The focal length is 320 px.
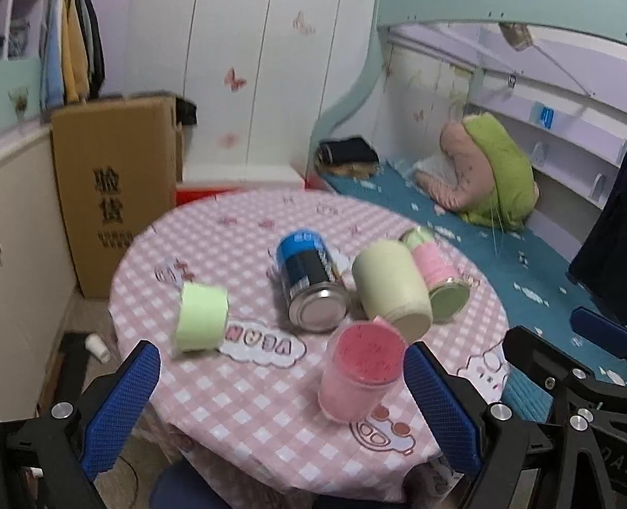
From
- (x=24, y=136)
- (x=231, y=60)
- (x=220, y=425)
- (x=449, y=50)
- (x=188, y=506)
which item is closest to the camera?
(x=220, y=425)

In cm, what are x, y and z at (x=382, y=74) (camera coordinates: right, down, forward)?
(45.3, -110.5, 172.0)

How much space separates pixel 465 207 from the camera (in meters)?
1.518

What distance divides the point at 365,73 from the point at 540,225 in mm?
1393

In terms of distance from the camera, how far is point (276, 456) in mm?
205

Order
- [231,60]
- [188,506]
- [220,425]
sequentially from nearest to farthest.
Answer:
[220,425], [188,506], [231,60]

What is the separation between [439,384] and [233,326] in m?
0.266

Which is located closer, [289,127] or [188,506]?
[188,506]

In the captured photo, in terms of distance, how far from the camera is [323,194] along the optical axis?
0.681 metres

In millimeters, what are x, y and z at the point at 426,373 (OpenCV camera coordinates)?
(38, 39, 95)

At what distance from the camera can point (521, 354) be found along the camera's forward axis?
12.1 cm

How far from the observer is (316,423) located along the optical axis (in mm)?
240

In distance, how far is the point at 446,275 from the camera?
1.158 feet

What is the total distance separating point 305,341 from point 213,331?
101 mm

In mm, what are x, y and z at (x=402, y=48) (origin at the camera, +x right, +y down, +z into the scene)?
(593, -1286, 1646)

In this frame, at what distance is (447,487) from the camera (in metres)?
0.263

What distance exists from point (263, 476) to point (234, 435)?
0.134ft

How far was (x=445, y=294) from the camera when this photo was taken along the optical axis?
352 millimetres

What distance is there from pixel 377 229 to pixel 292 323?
0.987 feet

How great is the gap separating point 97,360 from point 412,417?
1133 mm

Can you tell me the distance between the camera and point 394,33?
1.559m

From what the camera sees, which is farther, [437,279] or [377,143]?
[377,143]

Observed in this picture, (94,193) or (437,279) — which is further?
(94,193)
